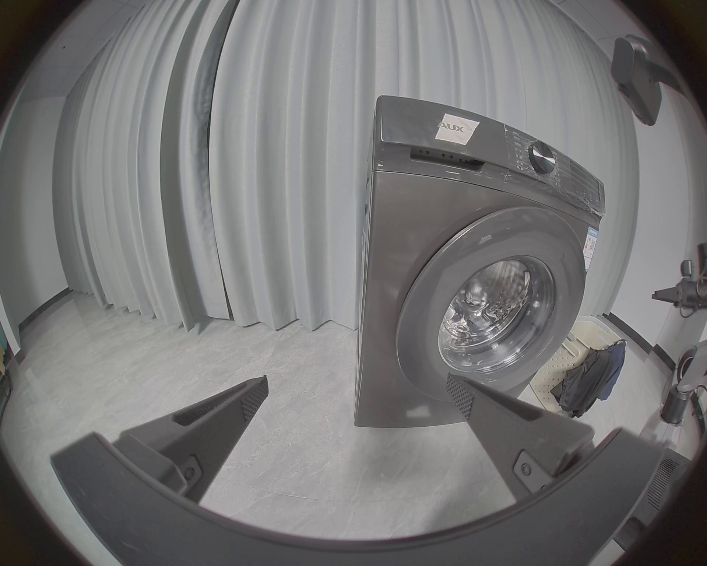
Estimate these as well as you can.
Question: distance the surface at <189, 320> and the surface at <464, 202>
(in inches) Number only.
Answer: 48.0

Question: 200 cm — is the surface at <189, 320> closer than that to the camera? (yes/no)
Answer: Yes

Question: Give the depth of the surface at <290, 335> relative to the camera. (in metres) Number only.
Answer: 0.977

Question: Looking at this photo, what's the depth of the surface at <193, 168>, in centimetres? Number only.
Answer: 62.2

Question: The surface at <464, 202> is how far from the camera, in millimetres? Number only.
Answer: 262

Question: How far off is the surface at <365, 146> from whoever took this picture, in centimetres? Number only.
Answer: 65.0

